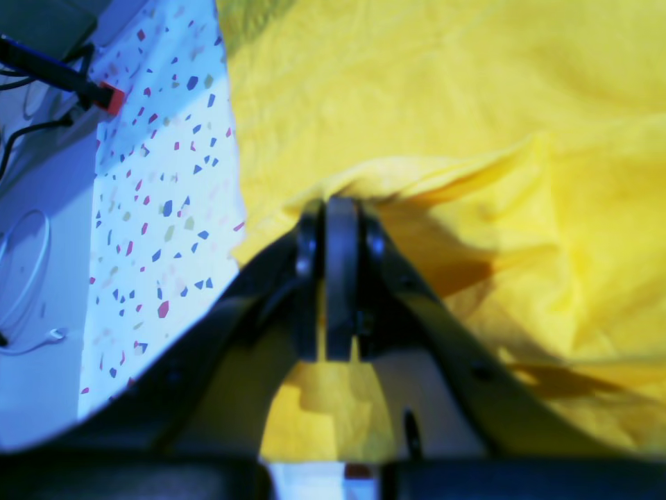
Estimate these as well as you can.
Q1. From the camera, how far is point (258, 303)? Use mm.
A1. It's roughly 83 mm from the lens.

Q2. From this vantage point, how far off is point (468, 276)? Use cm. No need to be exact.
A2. The camera is 14 cm from point (468, 276).

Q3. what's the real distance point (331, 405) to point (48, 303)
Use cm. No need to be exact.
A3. Close to 37 cm.

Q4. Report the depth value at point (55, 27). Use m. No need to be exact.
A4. That's 0.45 m.

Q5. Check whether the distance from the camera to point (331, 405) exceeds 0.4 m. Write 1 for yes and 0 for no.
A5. 0

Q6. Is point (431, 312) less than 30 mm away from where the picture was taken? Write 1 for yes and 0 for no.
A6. 0

